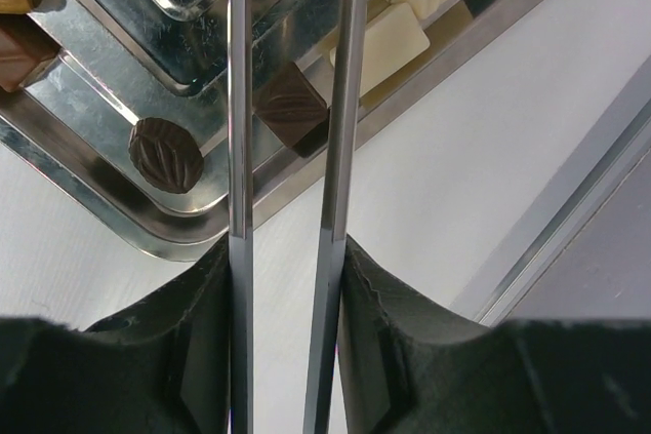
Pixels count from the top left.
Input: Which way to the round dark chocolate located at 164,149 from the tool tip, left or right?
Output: left
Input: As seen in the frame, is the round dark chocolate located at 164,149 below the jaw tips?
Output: no
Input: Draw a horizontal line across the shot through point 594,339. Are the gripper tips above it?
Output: yes
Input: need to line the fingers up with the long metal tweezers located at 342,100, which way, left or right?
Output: right
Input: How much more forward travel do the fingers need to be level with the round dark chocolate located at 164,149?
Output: 4.8cm
